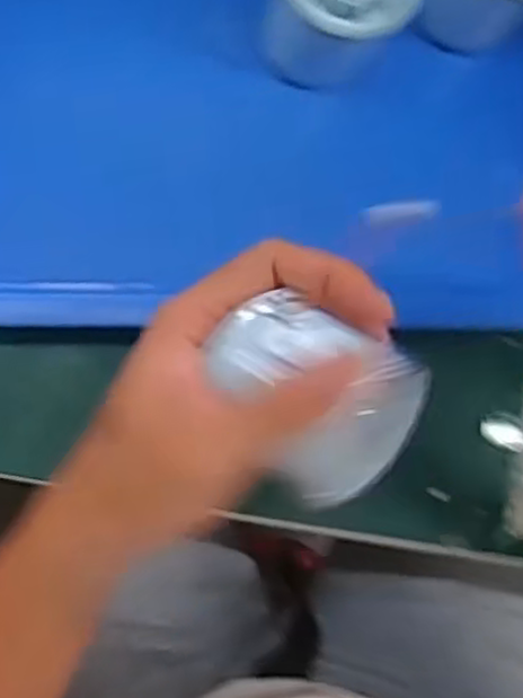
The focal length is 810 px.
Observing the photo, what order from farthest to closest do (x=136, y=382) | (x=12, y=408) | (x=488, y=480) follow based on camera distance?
(x=488, y=480)
(x=12, y=408)
(x=136, y=382)

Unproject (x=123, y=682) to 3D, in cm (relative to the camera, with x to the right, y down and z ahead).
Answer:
(-8.4, 20.3, 47.3)

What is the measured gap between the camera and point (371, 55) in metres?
0.43

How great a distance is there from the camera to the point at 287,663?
0.51m

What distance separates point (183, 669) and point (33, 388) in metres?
0.22

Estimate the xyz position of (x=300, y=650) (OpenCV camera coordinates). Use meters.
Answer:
(0.023, 0.194, 0.520)

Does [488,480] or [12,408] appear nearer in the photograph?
[12,408]

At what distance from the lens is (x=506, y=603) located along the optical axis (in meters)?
0.58

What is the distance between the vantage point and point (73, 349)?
39.3 cm

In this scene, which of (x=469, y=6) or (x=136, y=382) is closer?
(x=136, y=382)

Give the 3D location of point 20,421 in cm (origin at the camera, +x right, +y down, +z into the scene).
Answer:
(-11.9, 3.6, 38.4)

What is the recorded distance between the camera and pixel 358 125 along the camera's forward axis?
1.455 ft

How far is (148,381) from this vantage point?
10.50 inches

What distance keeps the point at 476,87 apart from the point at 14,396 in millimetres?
281

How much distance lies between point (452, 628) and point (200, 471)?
0.36 meters

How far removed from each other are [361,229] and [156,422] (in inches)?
9.25

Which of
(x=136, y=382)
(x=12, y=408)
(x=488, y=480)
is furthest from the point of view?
(x=488, y=480)

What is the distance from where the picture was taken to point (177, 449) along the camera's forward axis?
0.27m

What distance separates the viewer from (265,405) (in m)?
0.27

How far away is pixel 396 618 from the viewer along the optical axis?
0.56 meters

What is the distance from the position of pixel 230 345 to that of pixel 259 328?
12 mm

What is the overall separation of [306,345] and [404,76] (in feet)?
0.73
